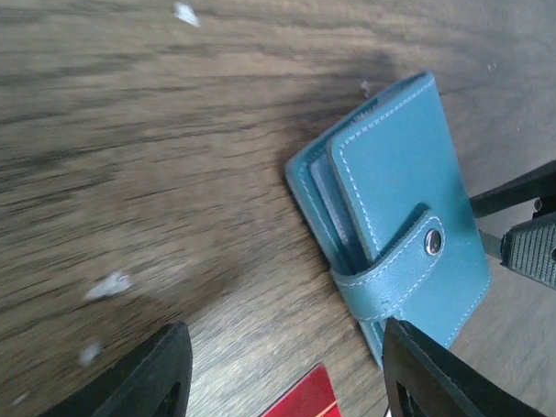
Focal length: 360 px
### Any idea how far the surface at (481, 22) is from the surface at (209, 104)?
Approximately 18.8 centimetres.

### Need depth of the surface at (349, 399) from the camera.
14.3 centimetres.

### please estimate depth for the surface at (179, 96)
Approximately 9.9 centimetres.

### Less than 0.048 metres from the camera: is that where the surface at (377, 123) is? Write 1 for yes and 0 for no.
0

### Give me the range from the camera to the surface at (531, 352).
Depth: 26.8 centimetres.

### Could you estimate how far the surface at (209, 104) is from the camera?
The depth is 10.4 centimetres.

